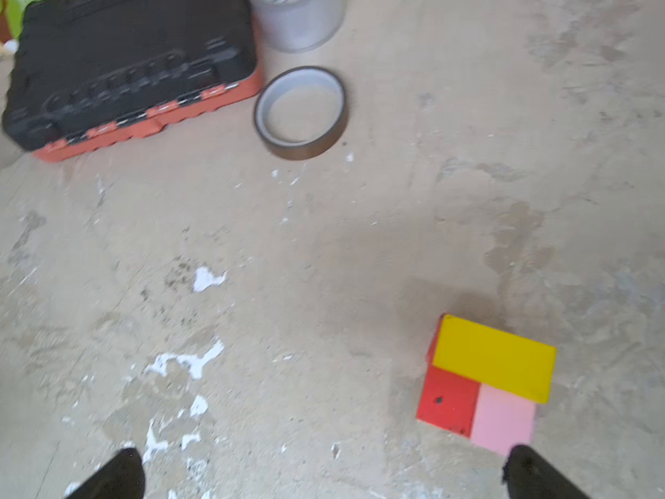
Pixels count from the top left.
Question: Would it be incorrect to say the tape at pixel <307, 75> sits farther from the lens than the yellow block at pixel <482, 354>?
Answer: no

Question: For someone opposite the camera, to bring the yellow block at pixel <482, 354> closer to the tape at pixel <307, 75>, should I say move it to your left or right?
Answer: right

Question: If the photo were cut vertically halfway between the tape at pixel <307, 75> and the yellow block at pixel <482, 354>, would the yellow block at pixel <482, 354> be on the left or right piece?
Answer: right

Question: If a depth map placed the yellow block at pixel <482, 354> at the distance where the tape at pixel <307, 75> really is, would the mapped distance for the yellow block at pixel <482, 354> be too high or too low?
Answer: too high

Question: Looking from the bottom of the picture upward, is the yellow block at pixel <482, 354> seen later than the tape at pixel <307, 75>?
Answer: no

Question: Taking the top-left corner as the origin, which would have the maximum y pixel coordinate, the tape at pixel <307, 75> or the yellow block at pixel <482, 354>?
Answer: the yellow block

